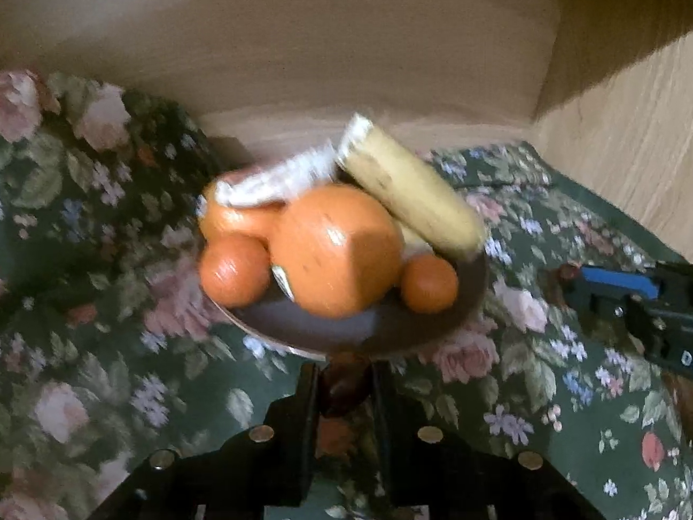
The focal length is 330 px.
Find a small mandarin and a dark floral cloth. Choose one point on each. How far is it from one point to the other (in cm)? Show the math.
Small mandarin: pixel (428, 282), depth ~ 17.1 cm
Dark floral cloth: pixel (75, 349), depth ~ 14.2 cm
Difference across the image ~ 20.5 cm
Depth difference = 17.1 - 14.2 = 2.9 cm
Distance = sqrt(difference across the image**2 + depth difference**2) = sqrt(20.5**2 + 2.9**2) = 20.7 cm
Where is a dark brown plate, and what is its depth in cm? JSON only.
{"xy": [387, 330], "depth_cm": 17.3}
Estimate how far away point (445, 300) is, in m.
0.173
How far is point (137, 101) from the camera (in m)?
0.159
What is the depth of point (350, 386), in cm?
10.9
